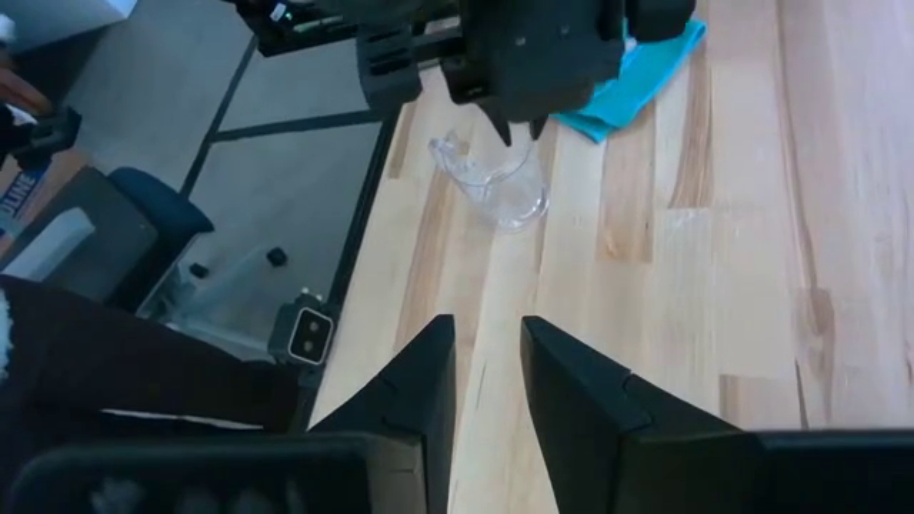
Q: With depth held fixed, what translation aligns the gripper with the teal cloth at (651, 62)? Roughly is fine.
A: Right: 17 cm / up: 7 cm.
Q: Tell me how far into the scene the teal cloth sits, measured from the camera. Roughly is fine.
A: 43 cm.
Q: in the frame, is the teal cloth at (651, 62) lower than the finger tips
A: No.
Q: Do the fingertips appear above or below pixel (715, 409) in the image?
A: Above.
